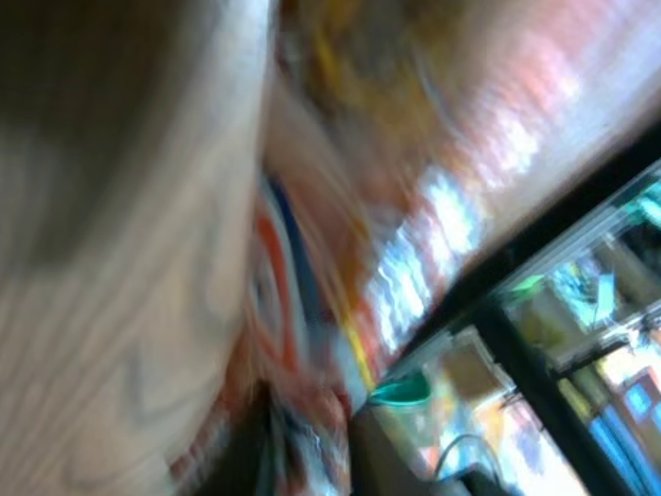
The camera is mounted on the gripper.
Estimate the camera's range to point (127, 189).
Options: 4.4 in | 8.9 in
4.4 in

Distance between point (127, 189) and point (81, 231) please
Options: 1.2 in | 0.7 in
0.7 in

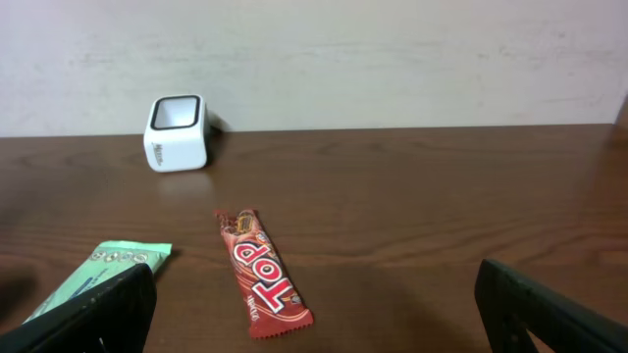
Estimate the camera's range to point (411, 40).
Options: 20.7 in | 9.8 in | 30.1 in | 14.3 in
20.7 in

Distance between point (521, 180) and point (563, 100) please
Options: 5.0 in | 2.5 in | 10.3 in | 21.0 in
10.3 in

